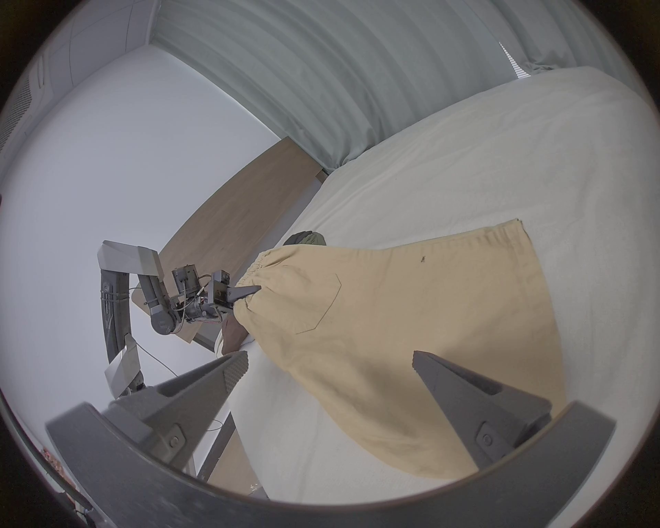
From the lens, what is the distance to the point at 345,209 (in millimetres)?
595

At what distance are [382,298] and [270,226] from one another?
3.224 ft

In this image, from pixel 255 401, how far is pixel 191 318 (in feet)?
0.76

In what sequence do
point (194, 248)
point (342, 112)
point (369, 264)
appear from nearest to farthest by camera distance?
1. point (369, 264)
2. point (194, 248)
3. point (342, 112)

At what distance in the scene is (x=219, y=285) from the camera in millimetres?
322

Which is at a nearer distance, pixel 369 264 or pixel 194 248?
pixel 369 264

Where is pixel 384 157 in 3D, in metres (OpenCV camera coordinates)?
(0.248, -0.481, 0.705)

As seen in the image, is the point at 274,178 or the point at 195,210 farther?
the point at 274,178

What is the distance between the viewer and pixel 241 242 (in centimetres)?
94.4

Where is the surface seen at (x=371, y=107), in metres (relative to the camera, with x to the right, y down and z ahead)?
(0.260, -0.964, 0.855)

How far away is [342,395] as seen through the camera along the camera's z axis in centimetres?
15.2

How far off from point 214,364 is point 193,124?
1.57 meters

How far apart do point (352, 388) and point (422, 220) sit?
28.4cm

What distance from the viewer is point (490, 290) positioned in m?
0.14

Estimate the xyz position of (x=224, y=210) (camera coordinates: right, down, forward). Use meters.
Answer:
(-0.603, -0.311, 0.910)

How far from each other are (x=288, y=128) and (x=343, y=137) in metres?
0.45

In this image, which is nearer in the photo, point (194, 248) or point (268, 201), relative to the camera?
point (194, 248)

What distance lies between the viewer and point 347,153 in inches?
46.53

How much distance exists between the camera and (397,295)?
8.23 inches

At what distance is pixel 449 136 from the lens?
40.4 cm

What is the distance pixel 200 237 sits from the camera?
0.82m

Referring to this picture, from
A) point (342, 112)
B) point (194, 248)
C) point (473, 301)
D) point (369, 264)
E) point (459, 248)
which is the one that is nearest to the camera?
point (473, 301)

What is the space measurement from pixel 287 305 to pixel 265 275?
0.09 metres
